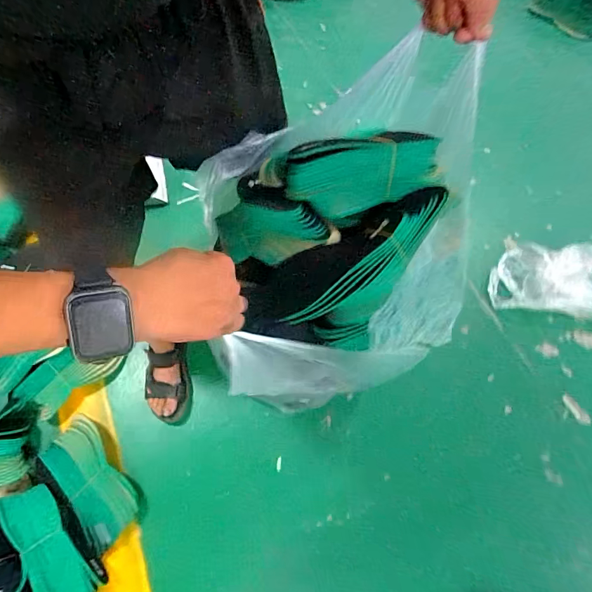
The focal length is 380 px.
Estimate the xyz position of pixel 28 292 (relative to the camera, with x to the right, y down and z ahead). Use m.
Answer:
(-0.161, -0.002, 0.214)

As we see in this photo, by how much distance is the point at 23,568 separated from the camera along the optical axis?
74.5cm

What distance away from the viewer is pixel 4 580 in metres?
0.745

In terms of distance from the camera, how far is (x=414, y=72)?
0.545 m

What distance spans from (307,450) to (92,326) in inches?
31.67

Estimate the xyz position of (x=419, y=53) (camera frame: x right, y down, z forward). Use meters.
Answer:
(0.156, -0.313, 0.508)

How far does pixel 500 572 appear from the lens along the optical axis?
92.0cm

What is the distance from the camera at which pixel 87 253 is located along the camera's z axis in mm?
546

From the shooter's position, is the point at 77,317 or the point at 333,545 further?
the point at 333,545

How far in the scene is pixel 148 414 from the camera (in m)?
0.958

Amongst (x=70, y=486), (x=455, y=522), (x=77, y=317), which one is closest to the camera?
(x=77, y=317)

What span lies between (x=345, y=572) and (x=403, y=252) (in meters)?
0.734

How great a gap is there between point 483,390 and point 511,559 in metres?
0.375

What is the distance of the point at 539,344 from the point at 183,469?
93.8 centimetres

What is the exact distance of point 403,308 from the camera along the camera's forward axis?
0.583 metres

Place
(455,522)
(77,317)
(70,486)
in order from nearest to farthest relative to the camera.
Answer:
(77,317) → (70,486) → (455,522)

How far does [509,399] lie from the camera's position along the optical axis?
1.017 m

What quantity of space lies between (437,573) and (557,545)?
0.277 m

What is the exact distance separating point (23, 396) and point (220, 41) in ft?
3.141

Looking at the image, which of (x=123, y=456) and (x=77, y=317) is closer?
(x=77, y=317)

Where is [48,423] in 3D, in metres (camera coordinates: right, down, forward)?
(-0.634, 0.326, 0.922)

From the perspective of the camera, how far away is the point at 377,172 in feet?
2.010

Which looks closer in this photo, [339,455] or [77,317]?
[77,317]
